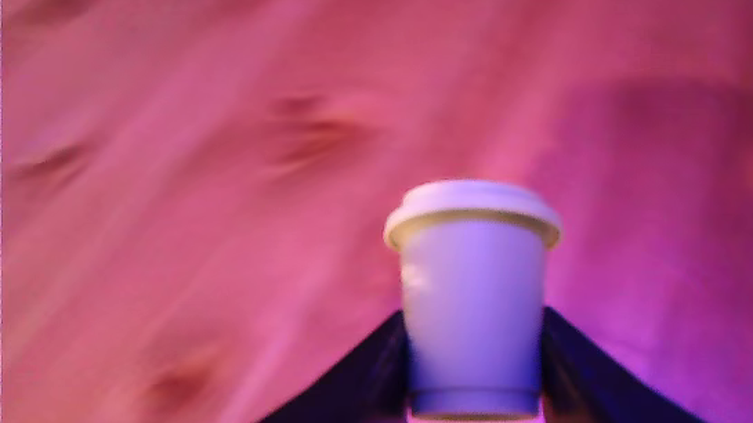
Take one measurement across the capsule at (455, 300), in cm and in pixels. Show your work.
Physical span ≈ 2.8 cm
Endpoints: (402, 300), (543, 300)
Span in pixels = 543 - 402 = 141 px
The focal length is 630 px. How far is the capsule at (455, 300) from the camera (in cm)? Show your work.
Depth = focal length × physical span / span in pixels = 630 × 2.8 / 141 = 12.5 cm
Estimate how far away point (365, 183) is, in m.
0.300
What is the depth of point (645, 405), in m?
0.089
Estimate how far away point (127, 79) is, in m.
0.359
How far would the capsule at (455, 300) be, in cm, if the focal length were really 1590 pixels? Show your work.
Depth = focal length × physical span / span in pixels = 1590 × 2.8 / 141 = 31.6 cm
